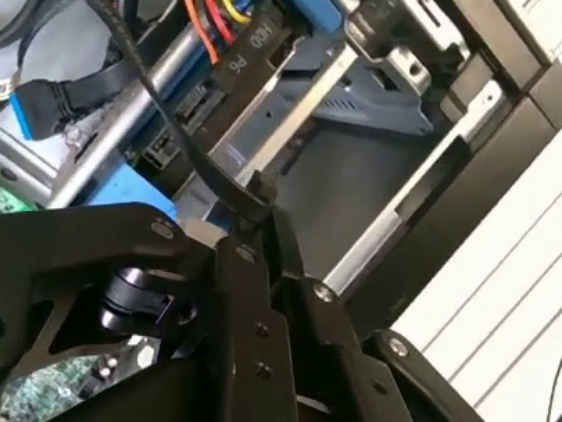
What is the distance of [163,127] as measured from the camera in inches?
6.35

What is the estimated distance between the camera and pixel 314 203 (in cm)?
25.4

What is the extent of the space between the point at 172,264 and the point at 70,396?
0.249 meters

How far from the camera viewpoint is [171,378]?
82mm

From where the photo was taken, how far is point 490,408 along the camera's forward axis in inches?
17.89

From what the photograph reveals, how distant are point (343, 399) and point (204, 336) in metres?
0.025

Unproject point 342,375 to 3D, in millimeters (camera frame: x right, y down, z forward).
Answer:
(10, 28, 93)

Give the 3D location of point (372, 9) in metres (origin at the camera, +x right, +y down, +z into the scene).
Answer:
(0.027, -0.060, 0.170)

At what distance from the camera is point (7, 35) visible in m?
0.248

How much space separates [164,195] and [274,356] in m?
0.089

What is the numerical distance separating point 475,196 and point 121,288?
12.1 cm

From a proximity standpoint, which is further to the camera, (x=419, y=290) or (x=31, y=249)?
(x=419, y=290)

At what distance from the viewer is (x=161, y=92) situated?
0.534 feet

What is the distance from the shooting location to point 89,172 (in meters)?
0.161

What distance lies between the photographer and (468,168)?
17.6cm

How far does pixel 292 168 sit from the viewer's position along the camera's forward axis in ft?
1.014

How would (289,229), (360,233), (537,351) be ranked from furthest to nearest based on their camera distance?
(537,351) → (360,233) → (289,229)

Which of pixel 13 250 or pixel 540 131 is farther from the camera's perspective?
pixel 540 131

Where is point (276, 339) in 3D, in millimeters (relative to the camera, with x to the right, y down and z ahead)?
(-1, 21, 91)

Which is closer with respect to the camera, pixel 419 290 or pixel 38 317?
pixel 38 317

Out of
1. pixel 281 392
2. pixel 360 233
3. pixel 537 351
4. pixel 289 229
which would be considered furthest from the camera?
pixel 537 351

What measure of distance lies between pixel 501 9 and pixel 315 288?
0.103 m

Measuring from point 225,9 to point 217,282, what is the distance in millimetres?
85
